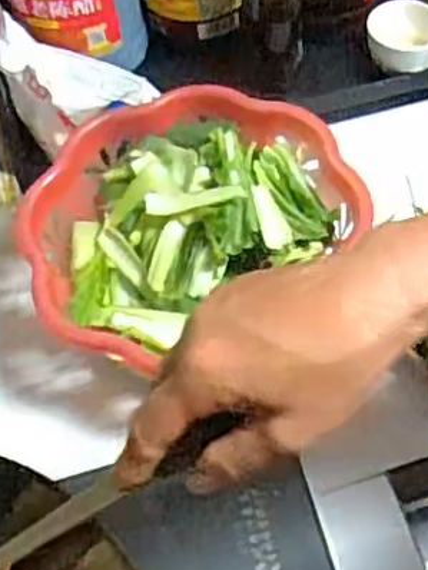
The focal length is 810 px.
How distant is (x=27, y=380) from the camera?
0.64 m

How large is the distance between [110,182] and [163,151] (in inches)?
1.94

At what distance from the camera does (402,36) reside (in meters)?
0.71

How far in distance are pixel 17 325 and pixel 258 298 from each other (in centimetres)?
39.7

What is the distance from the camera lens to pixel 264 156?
2.117 ft

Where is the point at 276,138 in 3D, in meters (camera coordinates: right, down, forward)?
(0.052, -0.122, 0.658)

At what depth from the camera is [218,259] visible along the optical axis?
1.954 feet

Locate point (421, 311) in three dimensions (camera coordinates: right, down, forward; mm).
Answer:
(79, 9, 309)

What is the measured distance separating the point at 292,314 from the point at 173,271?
31.1 cm

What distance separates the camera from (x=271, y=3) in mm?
673

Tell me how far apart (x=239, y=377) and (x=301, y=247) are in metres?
0.31

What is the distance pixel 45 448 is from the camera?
0.73 metres

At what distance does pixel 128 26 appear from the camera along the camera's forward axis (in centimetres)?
71.3

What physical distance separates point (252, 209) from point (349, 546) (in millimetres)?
238

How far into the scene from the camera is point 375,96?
0.74m

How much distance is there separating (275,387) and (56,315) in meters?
0.27

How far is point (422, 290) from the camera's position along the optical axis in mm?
309

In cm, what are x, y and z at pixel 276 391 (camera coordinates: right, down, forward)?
(2.4, 3.9, 31.4)
